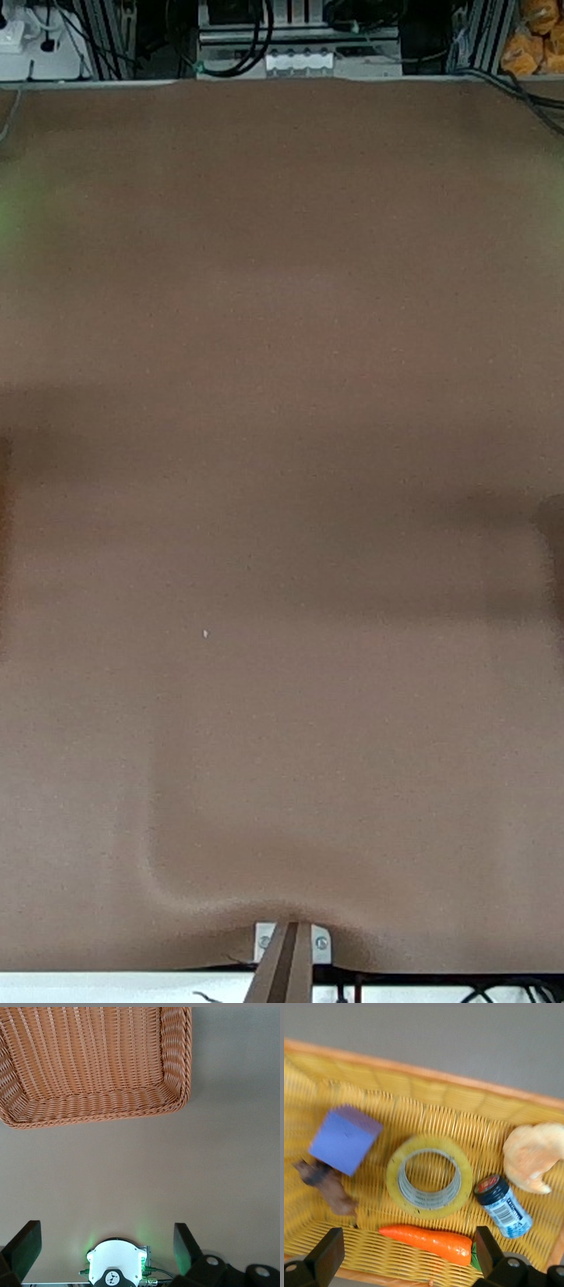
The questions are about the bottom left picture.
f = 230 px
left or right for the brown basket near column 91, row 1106 Left
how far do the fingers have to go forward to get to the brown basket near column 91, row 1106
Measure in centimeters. 27.0 centimeters
